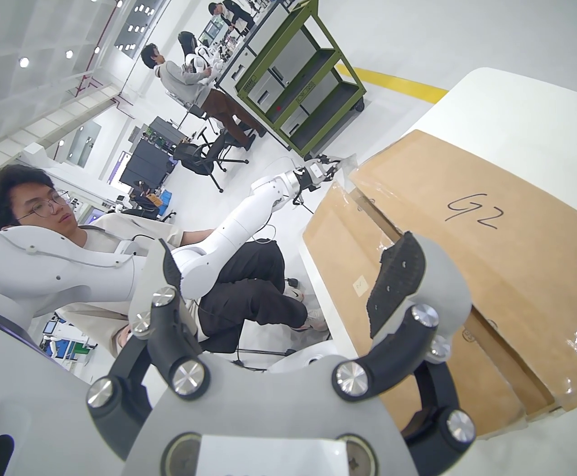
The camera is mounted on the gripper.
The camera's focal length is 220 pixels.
Taking depth into account, the surface at [255, 147] and the surface at [260, 304] are 245 cm apart.
The distance from the camera to the surface at [372, 96] is 150 cm.
Seen from the camera, of the surface at [291, 24] and the surface at [290, 121] the further one is the surface at [290, 121].
The distance between the camera and the surface at [477, 51] comes out to 109 cm.
The Euclidean distance from the surface at [477, 51] to the surface at [291, 24] measures 107 cm.
Comparing the surface at [255, 147] and the surface at [260, 304], the smaller distance from the camera belongs to the surface at [260, 304].
The estimated depth of the surface at [293, 207] from the camera is 179 cm.
